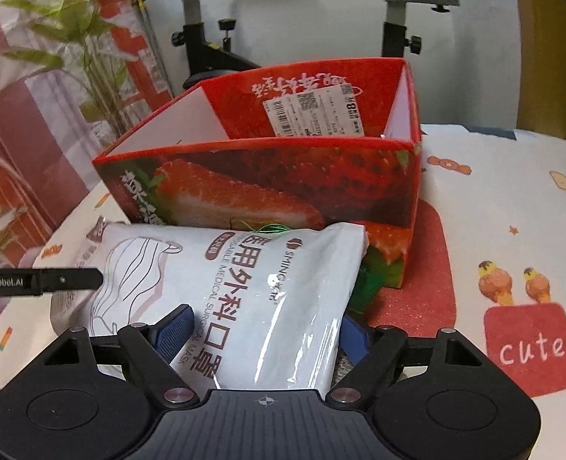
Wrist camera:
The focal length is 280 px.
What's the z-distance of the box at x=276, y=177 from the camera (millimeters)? Depth: 179 millimeters.
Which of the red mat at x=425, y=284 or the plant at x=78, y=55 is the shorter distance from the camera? That's the red mat.
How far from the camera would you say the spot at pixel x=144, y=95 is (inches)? The depth is 25 inches.
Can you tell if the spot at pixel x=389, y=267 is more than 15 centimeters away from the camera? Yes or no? Yes
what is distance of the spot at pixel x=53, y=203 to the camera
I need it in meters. Estimated at 0.44 meters.
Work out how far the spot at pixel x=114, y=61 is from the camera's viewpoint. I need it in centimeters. Roughly 53 centimeters.
